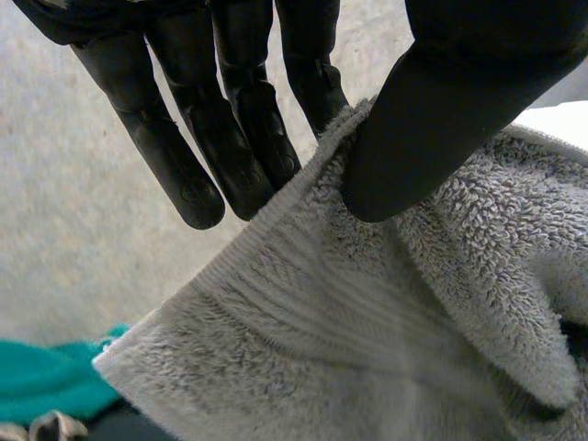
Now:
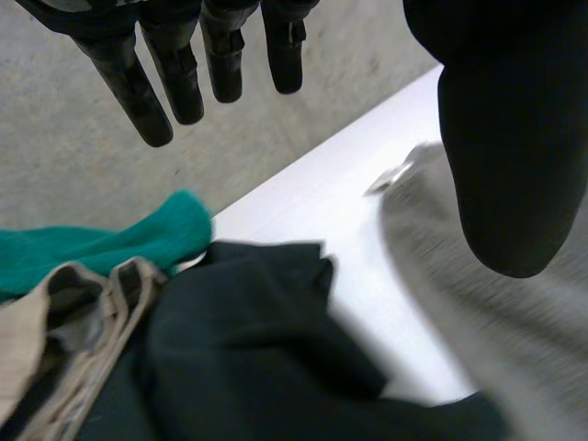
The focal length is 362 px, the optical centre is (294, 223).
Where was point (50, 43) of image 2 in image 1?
[25, 152]
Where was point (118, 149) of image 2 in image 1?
[81, 245]
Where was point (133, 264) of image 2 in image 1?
[53, 419]
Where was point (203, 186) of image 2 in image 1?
[163, 278]
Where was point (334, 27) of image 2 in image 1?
[297, 136]
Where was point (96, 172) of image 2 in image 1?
[57, 266]
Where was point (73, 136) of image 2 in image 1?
[38, 233]
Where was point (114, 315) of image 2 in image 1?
out of view
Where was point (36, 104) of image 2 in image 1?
[4, 205]
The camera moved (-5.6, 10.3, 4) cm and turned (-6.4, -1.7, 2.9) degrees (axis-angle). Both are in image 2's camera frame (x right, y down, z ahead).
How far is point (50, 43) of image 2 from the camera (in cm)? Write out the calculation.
Match in image 1: (25, 152)
Lens distortion: small
With the camera's turn undone = (25, 152) rotated by (6.4, 1.7, -2.9) degrees = (30, 125)
Shift in y = 125 - 43 = 82 px
Pixels from centre = 125 - 223 = -98 px
Depth = (focal length × move down - pixels from centre × move ahead) / shift = (362 × 10.3 - (-98) × 4) / 82 = (3728.6 - (-392)) / 82 = 4120.6 / 82 = 50.3 cm
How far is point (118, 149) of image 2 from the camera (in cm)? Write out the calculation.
Match in image 1: (81, 245)
Lens distortion: small
With the camera's turn undone = (81, 245) rotated by (6.4, 1.7, -2.9) degrees = (96, 215)
Shift in y = 215 - 149 = 66 px
Pixels from centre = 215 - 223 = -8 px
Depth = (focal length × move down - pixels from centre × move ahead) / shift = (362 × 10.3 - (-8) × 4) / 66 = (3728.6 - (-32)) / 66 = 3760.6 / 66 = 57.0 cm
